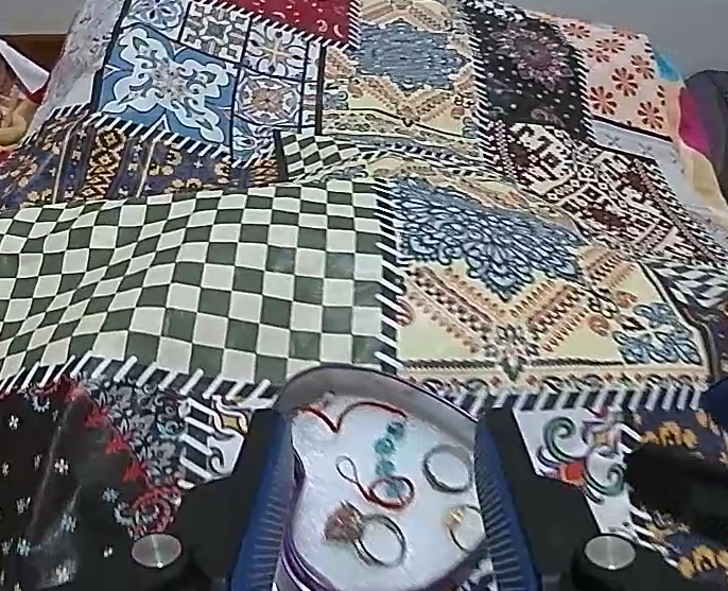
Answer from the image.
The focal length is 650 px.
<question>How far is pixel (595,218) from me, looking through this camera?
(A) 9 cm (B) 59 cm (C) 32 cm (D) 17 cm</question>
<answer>(B)</answer>
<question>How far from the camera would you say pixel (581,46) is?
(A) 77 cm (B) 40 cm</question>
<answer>(A)</answer>
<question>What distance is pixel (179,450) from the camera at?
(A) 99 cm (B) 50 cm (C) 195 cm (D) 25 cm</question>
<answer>(D)</answer>
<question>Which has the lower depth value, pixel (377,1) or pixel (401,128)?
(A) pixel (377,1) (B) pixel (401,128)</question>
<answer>(B)</answer>
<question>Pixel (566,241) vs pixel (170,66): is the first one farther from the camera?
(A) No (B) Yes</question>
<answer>(A)</answer>
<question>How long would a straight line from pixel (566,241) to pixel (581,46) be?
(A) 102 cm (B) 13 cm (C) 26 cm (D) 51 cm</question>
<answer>(D)</answer>
